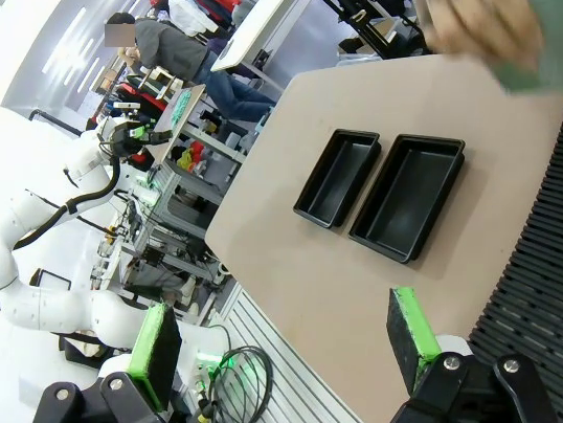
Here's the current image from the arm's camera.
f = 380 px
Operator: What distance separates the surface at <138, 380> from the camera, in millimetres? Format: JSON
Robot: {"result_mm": 99}
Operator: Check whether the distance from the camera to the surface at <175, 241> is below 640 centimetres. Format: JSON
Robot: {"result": true}
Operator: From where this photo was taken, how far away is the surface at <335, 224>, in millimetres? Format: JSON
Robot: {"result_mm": 650}
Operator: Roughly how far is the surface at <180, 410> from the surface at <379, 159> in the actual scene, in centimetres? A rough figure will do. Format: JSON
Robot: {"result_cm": 93}
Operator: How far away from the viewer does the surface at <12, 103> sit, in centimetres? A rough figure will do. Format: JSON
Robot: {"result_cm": 340}
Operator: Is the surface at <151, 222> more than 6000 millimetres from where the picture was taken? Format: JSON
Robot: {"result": false}
